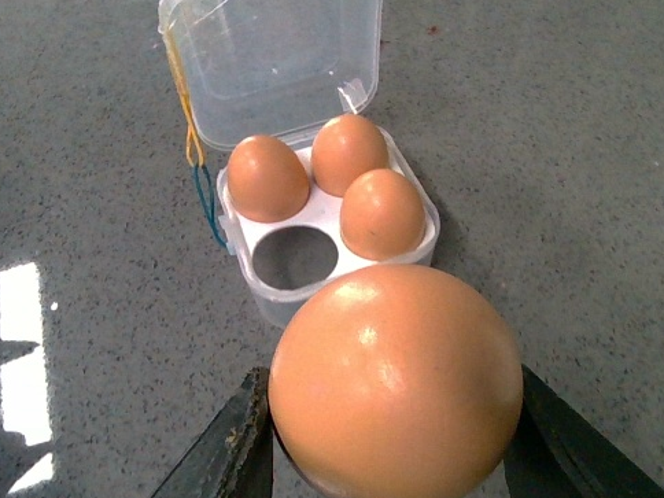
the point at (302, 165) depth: 12.0 inches
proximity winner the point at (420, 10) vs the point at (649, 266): the point at (649, 266)
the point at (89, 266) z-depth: 12.3 inches
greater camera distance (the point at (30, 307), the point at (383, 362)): the point at (30, 307)
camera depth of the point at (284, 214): 11.0 inches
